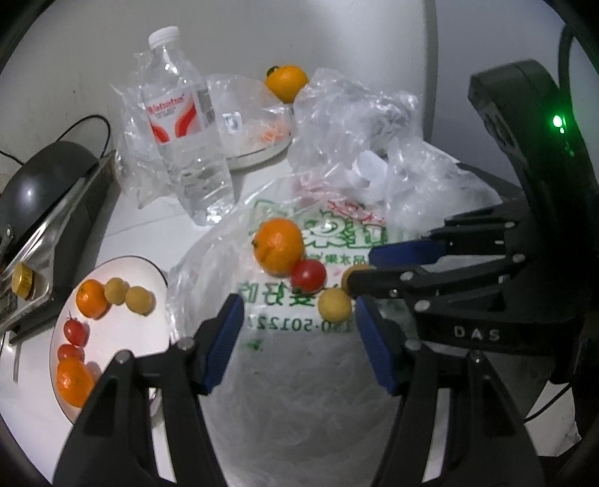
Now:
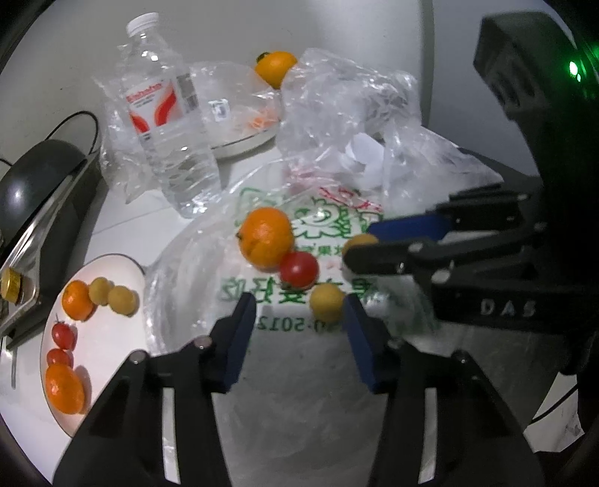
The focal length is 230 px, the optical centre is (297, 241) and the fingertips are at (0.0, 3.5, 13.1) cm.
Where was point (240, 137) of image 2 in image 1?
[252, 149]
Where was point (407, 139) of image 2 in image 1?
[409, 156]
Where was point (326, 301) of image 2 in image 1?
[333, 304]
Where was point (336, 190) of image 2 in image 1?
[343, 204]
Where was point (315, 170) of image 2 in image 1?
[324, 185]
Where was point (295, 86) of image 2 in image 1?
[307, 105]
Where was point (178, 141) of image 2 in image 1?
[197, 153]
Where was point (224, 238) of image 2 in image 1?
[237, 245]
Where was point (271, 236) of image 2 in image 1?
[283, 244]
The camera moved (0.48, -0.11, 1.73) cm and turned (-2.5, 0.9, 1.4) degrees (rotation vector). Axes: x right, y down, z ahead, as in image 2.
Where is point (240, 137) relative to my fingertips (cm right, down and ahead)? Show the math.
Match in image 1: (252, 149)
Lens distortion: small
Corrected for the turn = (252, 149) rotated by (2.5, -0.9, -1.4) degrees = (245, 138)
Shift in x = 245 - 240 = 5 px, too small to triangulate
Depth by eye ≈ 28.2 cm
Right of the camera ≈ -7.8 cm
Down from the camera ≈ -14.2 cm
From the fingertips = (right, down, depth) - fingertips = (-7.8, -14.2, 28.2) - (0.0, 3.5, 13.1) = (-7.8, -17.7, 15.1) cm
Between the fingers? no
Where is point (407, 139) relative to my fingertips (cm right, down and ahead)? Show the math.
Match in image 1: (409, 156)
Lens distortion: too large to triangulate
Depth by eye ≈ 19.5 cm
Right of the camera ≈ 11.0 cm
Down from the camera ≈ -10.3 cm
From the fingertips = (right, down, depth) - fingertips = (11.0, -10.3, 19.5) - (0.0, 3.5, 13.1) = (11.0, -13.8, 6.4) cm
Between the fingers? no
